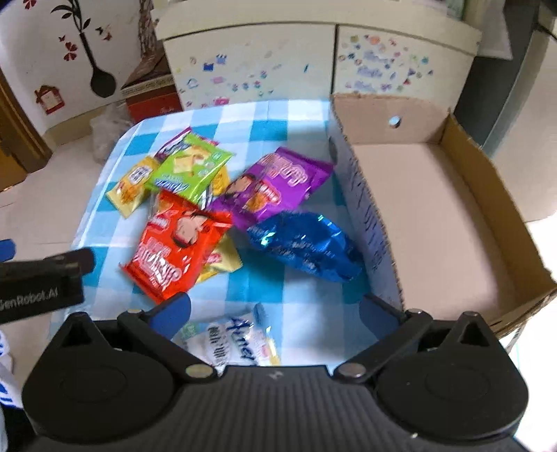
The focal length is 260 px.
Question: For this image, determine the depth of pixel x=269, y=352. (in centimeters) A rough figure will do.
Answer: 20 cm

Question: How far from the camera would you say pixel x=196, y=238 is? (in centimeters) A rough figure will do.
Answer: 21 cm

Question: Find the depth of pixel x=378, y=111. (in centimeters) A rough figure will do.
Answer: 29 cm

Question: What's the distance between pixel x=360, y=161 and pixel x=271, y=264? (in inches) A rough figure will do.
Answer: 7 in

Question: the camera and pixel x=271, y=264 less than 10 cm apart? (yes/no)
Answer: no

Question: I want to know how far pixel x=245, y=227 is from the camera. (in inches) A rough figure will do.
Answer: 9 in

